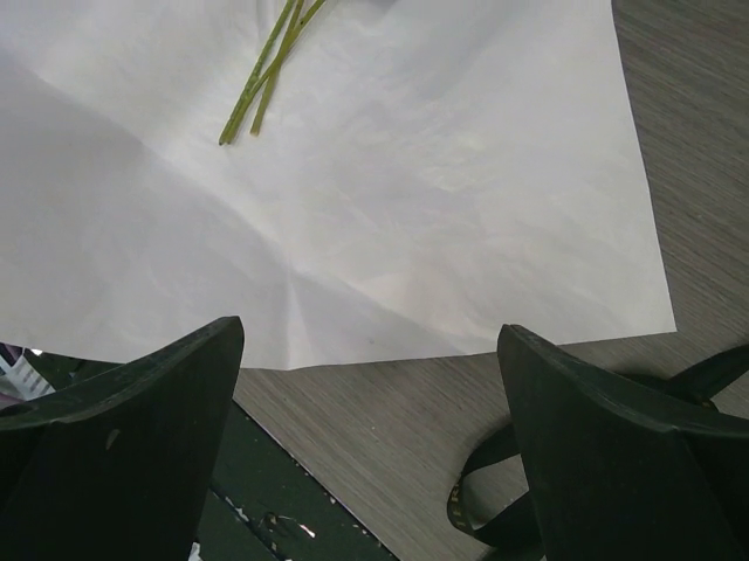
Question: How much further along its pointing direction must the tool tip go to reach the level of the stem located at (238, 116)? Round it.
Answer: The stem located at (238, 116): 0.26 meters.

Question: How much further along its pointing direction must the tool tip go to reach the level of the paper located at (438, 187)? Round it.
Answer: The paper located at (438, 187): 0.19 meters.

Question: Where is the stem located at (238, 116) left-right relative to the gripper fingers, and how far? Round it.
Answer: Should be 0.11 meters left.

